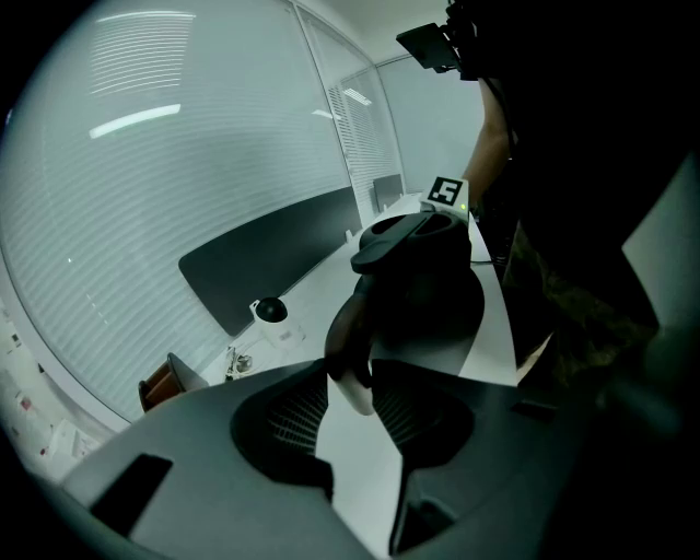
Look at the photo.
Question: Taking depth into account, what's the distance between pixel 454,199 and pixel 404,194? (in cm)
Answer: 176.8

Question: Say the depth of pixel 356,384. (in cm)
Answer: 9.1

Question: ok so pixel 454,199 and pixel 384,146, which one is further away from the camera in this shot
Answer: pixel 384,146

Question: What's the range from the camera to pixel 457,142? (in cm)
Answer: 124.3

Question: More than 70 cm between the camera and pixel 248,364? (Y/N)
Answer: N.

Question: Can you tell me which is farther away, pixel 404,194 or pixel 241,177?
Answer: pixel 404,194

